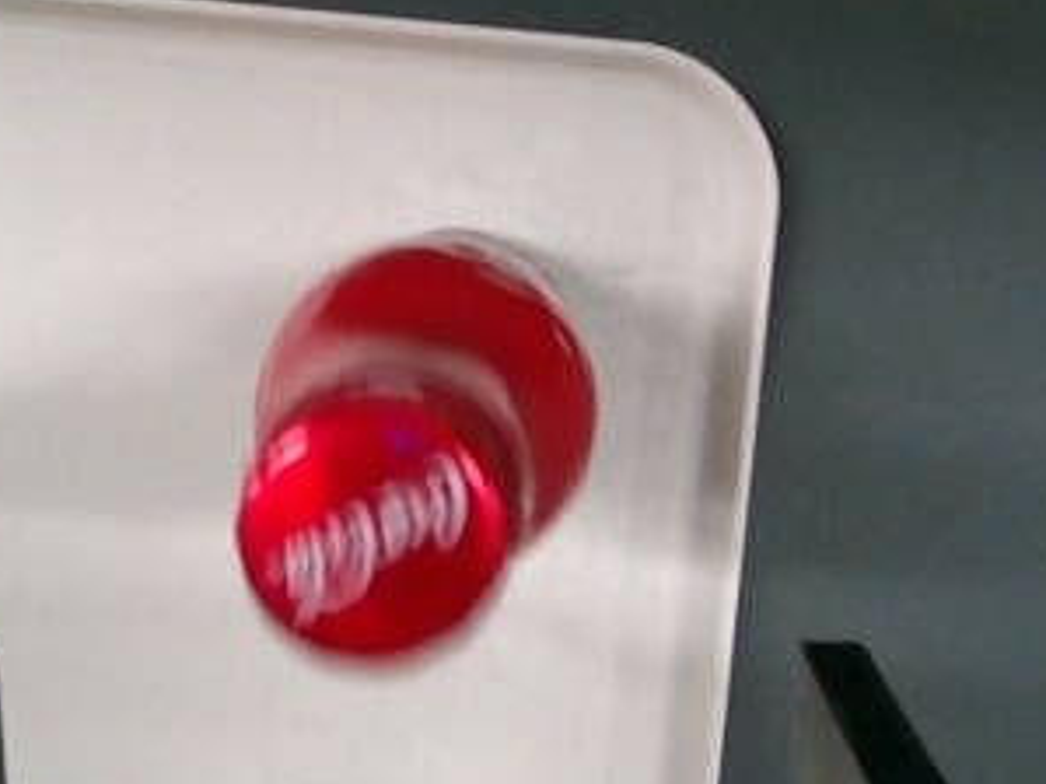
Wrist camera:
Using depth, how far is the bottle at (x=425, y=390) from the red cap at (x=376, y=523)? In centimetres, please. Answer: Around 1.5 centimetres.
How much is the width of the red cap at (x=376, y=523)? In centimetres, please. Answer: Around 2.7 centimetres.
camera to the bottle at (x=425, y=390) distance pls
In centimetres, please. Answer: Around 14.1 centimetres.
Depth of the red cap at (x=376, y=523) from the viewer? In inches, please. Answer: Around 5.3 inches.
